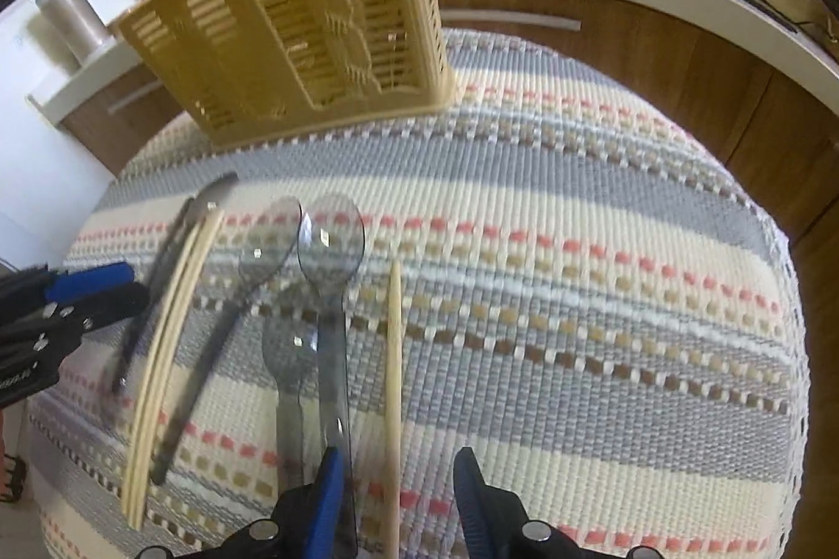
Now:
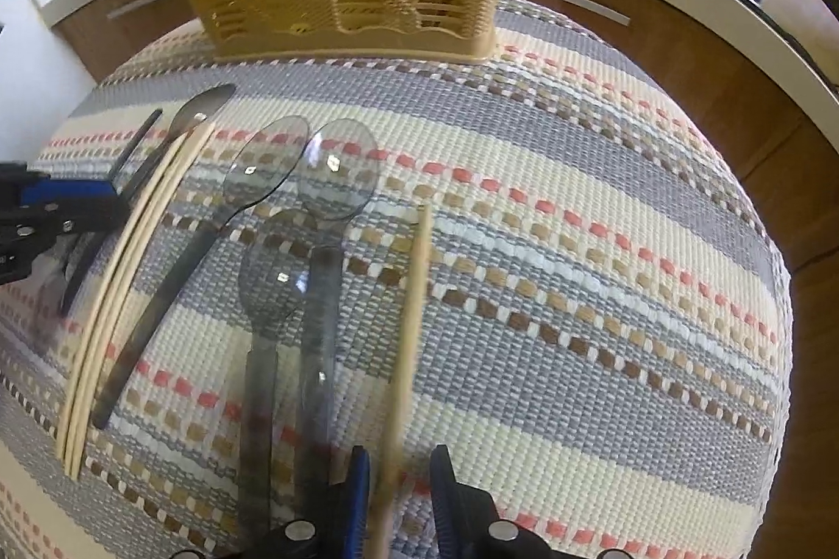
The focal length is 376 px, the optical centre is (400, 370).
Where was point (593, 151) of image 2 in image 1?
[559, 170]
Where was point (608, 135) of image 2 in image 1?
[572, 150]
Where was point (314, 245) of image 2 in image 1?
[320, 310]
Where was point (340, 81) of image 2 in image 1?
[323, 155]
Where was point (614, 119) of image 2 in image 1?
[577, 132]
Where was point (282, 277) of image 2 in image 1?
[297, 341]
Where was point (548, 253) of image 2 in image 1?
[525, 279]
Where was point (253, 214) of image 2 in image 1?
[267, 289]
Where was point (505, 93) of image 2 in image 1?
[469, 135]
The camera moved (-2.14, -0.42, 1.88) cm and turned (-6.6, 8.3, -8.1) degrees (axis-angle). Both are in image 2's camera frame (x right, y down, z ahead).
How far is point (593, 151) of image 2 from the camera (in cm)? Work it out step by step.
Same point in image 1: (559, 170)
Lens distortion: too large to triangulate
Estimated depth ~ 14.9 cm
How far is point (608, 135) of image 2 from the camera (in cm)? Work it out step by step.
Same point in image 1: (572, 150)
Lens distortion: too large to triangulate
Estimated depth ~ 14.9 cm
